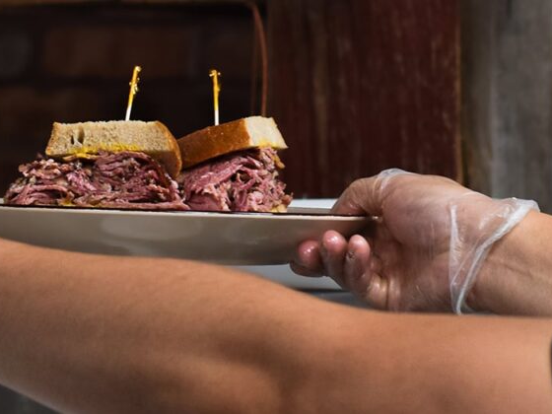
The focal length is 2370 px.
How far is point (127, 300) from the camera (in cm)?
126.9
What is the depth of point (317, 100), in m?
2.411
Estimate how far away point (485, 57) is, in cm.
224.7
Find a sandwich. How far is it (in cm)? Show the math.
Position in the image: (104, 168)
Opposite edges: (11, 183), (180, 162)
Size in pixels = sqrt((180 - 11)^2 + (183 - 162)^2) = 170 px
Actual size: about 12.2 cm
Depth = focal length * actual size / size in pixels = 2370 * 12.2 / 170 = 170.1 cm
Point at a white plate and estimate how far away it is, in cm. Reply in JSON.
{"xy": [149, 231], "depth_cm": 148.5}
